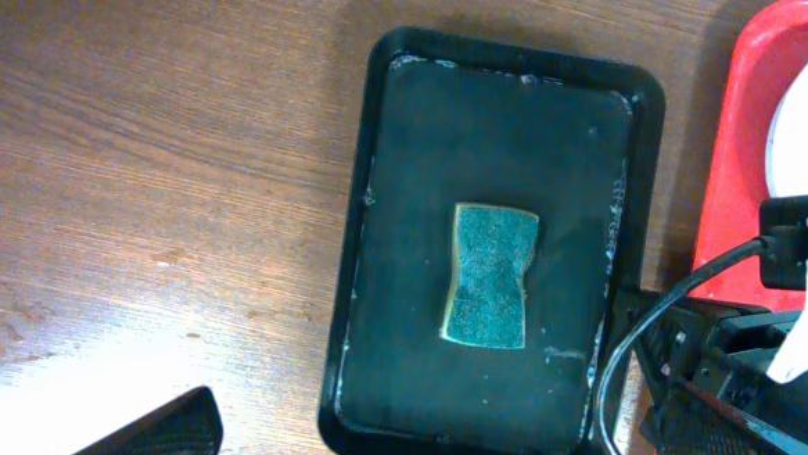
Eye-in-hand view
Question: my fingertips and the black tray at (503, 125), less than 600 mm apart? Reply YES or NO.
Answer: YES

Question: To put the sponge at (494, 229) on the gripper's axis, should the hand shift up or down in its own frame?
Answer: down

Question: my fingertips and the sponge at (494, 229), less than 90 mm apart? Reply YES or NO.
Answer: NO

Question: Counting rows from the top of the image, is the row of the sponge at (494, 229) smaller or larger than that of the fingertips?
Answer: smaller

